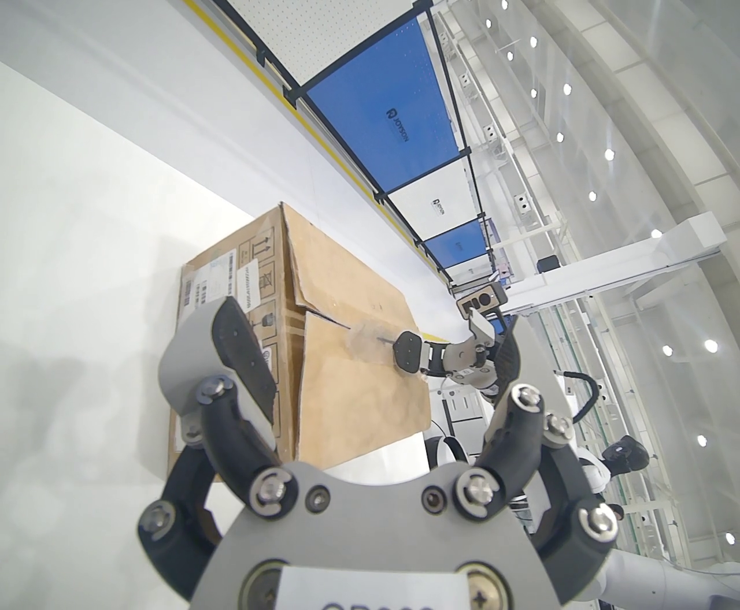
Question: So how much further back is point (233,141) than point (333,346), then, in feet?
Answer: about 3.6 ft

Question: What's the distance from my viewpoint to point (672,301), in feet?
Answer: about 16.9 ft

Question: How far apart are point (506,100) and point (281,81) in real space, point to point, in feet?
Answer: about 21.1 ft

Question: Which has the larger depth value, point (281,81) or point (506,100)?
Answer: point (506,100)

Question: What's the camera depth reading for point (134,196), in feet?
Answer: about 1.0 ft

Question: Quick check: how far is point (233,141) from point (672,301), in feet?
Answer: about 25.3 ft

